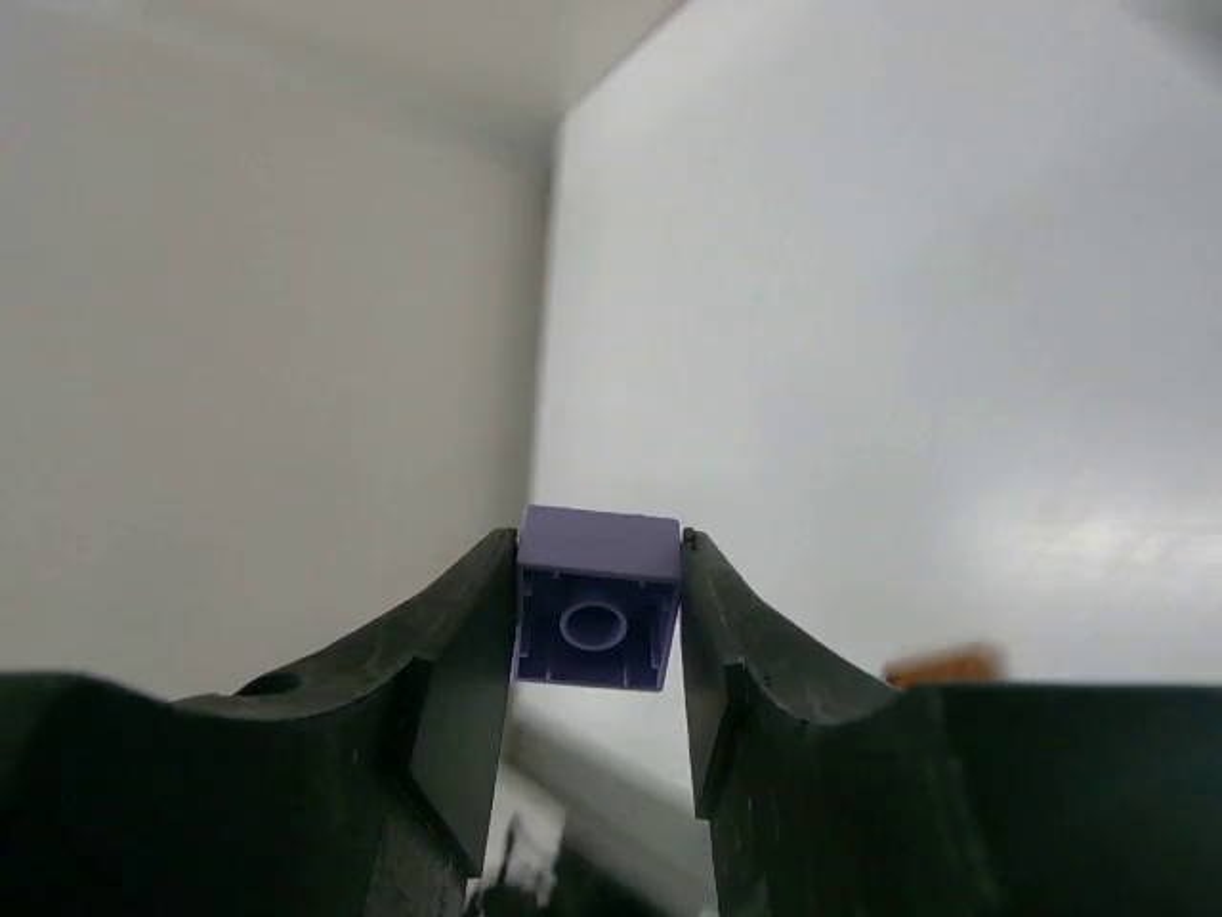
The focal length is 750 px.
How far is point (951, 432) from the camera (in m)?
0.407
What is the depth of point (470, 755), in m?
0.103
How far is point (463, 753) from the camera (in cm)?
9.7
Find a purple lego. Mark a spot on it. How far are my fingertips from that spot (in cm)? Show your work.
Where the fingertips would meet: at (598, 549), depth ≈ 14.9 cm
Purple lego: at (596, 572), depth ≈ 13.5 cm
Forward = object depth − fingertip depth = 13.5 − 14.9 = -1.4 cm
Right of the fingertips ≈ 0.0 cm
Down from the fingertips ≈ 0.2 cm
Distance = √(forward² + right² + down²) = √((-1.4)² + 0.0² + 0.2²) = 1.4 cm
